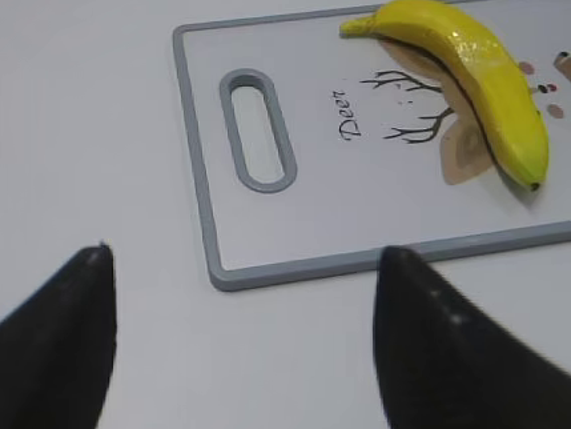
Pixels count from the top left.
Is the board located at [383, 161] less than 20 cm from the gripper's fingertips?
nope
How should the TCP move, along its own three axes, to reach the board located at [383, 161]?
right 9.5 cm; down 9.9 cm; forward 28.9 cm
